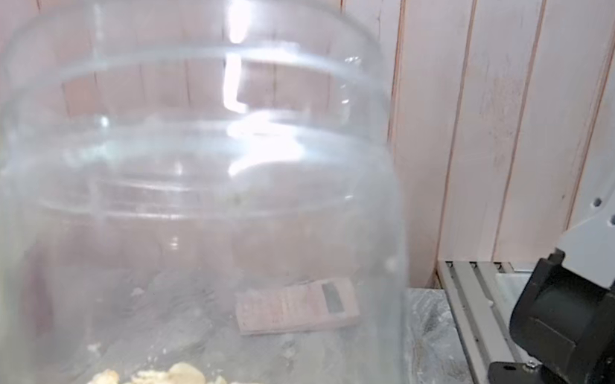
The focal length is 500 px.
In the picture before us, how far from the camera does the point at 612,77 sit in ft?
2.163

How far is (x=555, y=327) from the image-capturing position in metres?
0.368

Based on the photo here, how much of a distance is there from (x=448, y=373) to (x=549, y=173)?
29.8cm

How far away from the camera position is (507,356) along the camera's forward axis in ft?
1.743

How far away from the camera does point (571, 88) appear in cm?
66.2

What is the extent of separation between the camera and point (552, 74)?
658 millimetres

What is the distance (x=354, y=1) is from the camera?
63.8 cm

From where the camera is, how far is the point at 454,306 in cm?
61.5

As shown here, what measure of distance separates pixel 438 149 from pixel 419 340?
235 millimetres

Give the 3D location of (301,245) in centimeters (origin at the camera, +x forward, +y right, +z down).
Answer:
(7.3, -0.1, 0.8)

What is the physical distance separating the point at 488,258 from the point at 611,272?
376 millimetres

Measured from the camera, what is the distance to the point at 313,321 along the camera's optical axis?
0.235ft

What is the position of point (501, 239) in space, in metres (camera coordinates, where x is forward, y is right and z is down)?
(0.712, 0.245, 0.065)

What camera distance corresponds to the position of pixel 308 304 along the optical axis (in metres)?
0.072

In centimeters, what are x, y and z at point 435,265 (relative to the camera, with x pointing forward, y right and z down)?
(72.2, 16.9, 9.9)
